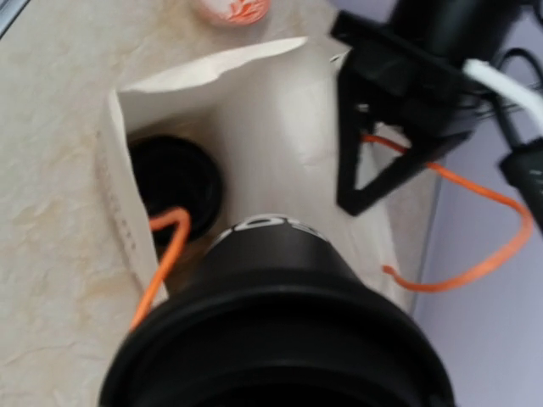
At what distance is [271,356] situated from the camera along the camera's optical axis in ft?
0.251

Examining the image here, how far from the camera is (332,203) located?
263mm

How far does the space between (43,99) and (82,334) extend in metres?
0.238

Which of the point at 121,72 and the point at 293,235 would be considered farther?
the point at 121,72

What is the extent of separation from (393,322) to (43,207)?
39.0cm

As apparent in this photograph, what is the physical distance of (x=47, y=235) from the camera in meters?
0.391

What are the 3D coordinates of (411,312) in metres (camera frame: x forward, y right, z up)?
(0.718, 0.251, -0.188)

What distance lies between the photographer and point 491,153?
784mm

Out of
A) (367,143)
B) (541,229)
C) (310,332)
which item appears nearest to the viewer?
(310,332)

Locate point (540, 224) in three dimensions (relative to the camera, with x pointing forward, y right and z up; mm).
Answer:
(171, 119, -9)

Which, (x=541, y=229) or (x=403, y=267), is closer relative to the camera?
(x=541, y=229)

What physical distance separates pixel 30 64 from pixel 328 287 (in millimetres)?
428

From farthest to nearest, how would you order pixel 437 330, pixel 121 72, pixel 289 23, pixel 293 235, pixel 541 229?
1. pixel 437 330
2. pixel 289 23
3. pixel 121 72
4. pixel 541 229
5. pixel 293 235

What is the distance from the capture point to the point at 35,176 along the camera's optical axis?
0.389 metres

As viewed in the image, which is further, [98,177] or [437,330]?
[437,330]

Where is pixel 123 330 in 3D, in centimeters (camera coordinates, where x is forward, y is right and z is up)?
(42.4, -14.8, -13.0)

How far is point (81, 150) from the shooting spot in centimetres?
42.0

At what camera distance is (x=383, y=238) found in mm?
261

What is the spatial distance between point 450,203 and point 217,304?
0.806 metres

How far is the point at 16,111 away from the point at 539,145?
0.427m

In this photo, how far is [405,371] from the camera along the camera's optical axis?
0.088 metres

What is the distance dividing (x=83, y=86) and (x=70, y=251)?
0.172m

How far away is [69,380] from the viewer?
385 millimetres
